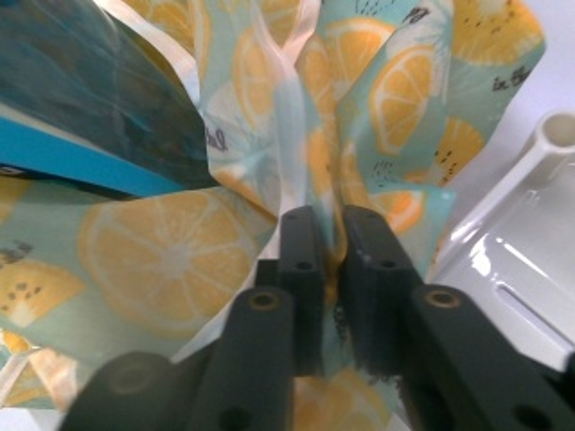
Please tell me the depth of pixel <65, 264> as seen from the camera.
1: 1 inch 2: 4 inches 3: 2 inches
2
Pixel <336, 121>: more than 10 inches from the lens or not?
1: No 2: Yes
1
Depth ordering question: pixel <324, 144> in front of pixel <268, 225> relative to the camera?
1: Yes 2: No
1
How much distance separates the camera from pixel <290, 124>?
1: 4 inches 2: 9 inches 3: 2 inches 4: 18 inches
1
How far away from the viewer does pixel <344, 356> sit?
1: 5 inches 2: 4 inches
2
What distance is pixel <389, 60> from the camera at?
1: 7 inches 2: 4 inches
2
